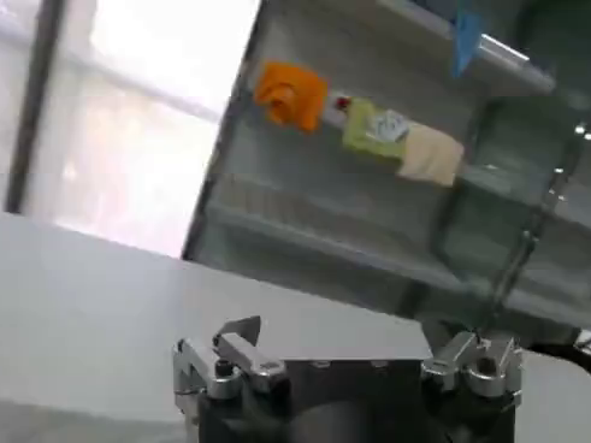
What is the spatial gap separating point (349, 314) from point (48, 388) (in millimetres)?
419

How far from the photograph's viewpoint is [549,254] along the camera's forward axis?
1776 mm

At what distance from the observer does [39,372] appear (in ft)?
1.067

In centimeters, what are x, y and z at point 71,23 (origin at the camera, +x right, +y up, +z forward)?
(-81.9, 72.7, 150.9)

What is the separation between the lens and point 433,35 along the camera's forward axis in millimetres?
1168

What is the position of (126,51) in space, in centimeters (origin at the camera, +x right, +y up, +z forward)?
(-63.5, 64.5, 154.4)

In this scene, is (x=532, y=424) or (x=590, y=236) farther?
(x=590, y=236)

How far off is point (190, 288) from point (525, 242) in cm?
105.9

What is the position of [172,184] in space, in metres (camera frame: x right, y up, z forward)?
(-0.507, 0.152, 1.684)

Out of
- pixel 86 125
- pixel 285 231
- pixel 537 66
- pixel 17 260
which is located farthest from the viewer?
pixel 86 125

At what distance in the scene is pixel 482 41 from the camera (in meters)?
1.145

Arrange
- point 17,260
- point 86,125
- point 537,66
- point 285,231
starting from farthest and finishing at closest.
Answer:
point 86,125 > point 537,66 > point 285,231 > point 17,260

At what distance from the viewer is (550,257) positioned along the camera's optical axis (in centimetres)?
178.1

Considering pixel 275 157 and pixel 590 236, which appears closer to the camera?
pixel 275 157

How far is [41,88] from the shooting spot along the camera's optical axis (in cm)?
155.1

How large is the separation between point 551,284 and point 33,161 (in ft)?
7.681

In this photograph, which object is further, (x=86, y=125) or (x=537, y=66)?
(x=86, y=125)

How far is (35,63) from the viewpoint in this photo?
151.8 centimetres

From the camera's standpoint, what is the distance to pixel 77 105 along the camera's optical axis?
158.4 cm

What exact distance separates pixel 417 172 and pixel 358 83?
499 mm

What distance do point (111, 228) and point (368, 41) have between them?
127.9cm

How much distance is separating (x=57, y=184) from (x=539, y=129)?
5.941 feet

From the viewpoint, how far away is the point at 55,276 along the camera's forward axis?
0.453 m
